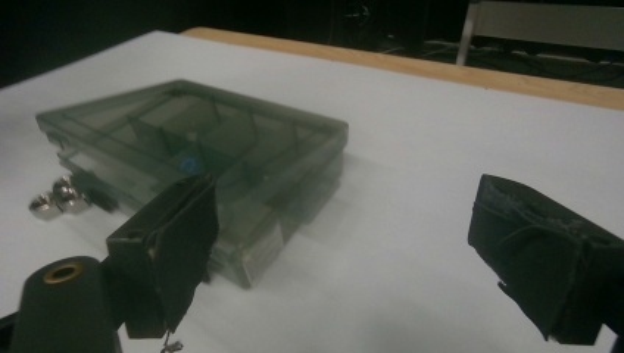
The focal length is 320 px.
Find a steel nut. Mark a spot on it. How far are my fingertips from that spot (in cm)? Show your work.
Where the fingertips would meet: pixel (336, 194), depth ≈ 11.2 cm
Steel nut: pixel (44, 209), depth ≈ 25.3 cm
Forward = object depth − fingertip depth = 25.3 − 11.2 = 14.1 cm
Right of the fingertips ≈ -22.1 cm
Down from the fingertips ≈ 2.0 cm
Total distance = √(forward² + right² + down²) = √(14.1² + (-22.1)² + 2.0²) = 26.3 cm
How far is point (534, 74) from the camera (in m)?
1.59
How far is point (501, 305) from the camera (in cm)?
17.9
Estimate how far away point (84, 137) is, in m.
0.21
